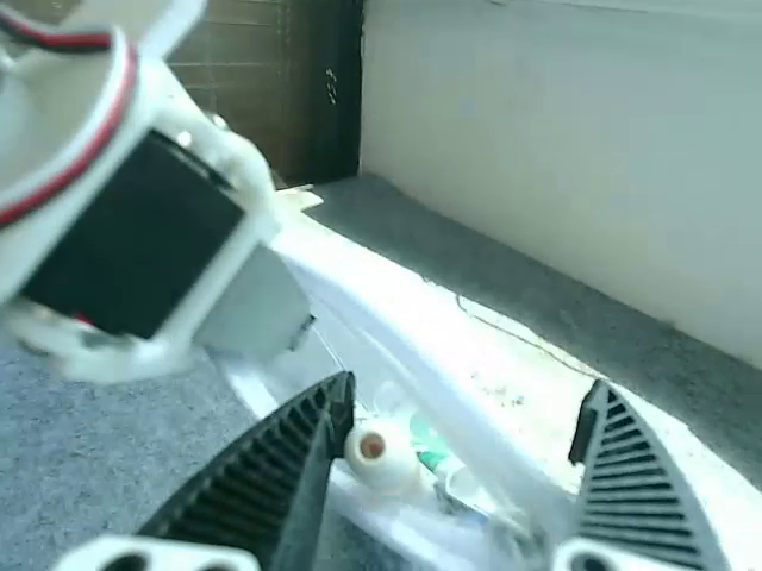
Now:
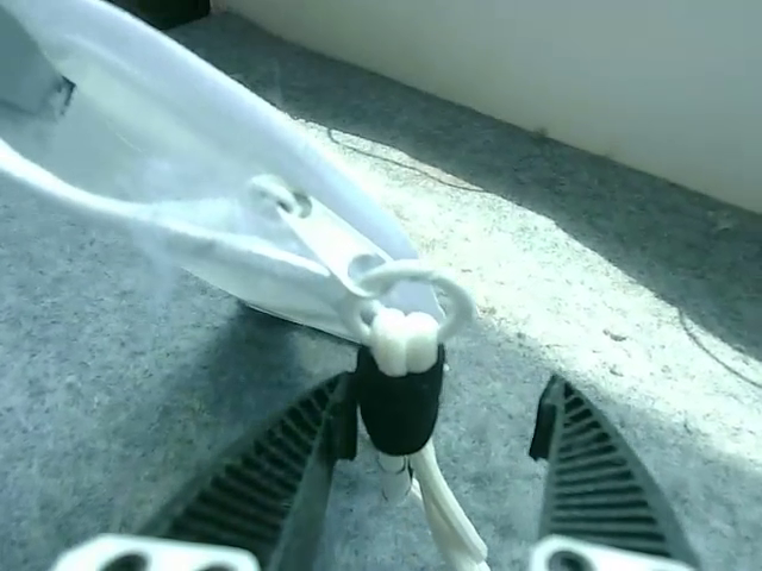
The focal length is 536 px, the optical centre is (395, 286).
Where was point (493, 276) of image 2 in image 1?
hidden
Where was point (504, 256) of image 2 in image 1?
hidden
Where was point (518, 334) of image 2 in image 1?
hidden
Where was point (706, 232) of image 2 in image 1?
out of view
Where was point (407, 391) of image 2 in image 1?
out of view
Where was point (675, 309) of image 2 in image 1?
out of view
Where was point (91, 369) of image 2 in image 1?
hidden
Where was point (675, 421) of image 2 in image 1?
out of view
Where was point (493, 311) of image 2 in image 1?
hidden
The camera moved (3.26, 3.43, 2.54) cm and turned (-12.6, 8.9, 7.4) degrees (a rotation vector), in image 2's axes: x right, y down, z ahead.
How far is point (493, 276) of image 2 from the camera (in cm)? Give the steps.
Same point in image 1: hidden, so can't triangulate
Depth ≈ 34.2 cm
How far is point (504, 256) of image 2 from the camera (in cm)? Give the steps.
Same point in image 1: hidden, so can't triangulate
Depth ≈ 35.7 cm
